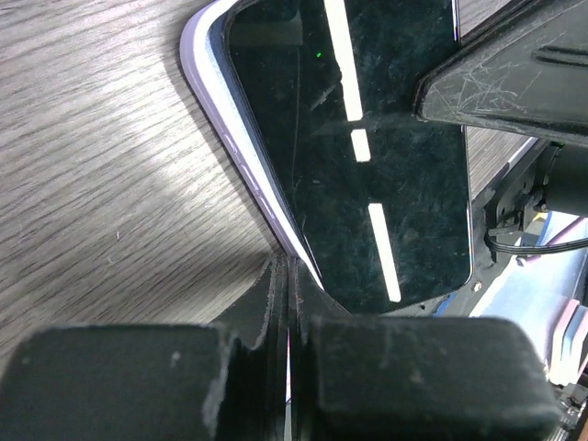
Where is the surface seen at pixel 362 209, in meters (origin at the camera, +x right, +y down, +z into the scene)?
(0.026, -0.005, 0.140)

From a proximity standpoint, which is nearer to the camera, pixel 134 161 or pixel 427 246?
pixel 134 161

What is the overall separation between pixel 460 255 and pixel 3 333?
0.169 metres

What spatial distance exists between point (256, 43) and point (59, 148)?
62 millimetres

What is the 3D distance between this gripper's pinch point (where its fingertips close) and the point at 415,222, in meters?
0.056

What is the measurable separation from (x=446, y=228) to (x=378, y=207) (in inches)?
1.42

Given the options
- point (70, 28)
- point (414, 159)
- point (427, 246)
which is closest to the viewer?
point (70, 28)

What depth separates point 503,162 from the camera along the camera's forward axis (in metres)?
0.285

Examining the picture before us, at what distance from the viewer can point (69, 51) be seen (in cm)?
8.9

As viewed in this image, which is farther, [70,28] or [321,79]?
[321,79]

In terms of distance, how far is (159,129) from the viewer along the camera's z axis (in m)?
0.108

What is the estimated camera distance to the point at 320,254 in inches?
5.68

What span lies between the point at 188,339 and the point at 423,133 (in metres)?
0.122

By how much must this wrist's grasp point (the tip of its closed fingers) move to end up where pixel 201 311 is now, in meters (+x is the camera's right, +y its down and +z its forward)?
(-0.032, 0.015, -0.014)

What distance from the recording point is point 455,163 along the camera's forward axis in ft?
0.463

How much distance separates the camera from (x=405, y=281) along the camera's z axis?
0.529 ft

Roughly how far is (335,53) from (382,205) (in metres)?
0.059

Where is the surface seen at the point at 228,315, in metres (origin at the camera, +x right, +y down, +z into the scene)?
(-0.016, 0.022, 0.086)

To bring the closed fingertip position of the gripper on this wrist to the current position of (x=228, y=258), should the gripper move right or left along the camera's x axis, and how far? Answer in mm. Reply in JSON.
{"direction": "left", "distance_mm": 22}

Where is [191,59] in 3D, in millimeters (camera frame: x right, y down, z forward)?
(-30, -47, 103)

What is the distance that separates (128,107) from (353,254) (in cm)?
9.7

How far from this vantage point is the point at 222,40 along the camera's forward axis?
0.104 meters

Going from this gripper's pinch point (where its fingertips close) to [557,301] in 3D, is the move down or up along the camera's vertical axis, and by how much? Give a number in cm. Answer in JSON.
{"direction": "down", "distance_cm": 10.4}

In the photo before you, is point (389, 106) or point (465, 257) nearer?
point (389, 106)

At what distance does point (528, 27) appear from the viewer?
10.2 centimetres

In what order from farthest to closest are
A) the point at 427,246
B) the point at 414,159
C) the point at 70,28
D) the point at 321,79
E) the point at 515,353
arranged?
the point at 427,246, the point at 414,159, the point at 321,79, the point at 70,28, the point at 515,353

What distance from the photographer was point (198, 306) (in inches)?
5.26
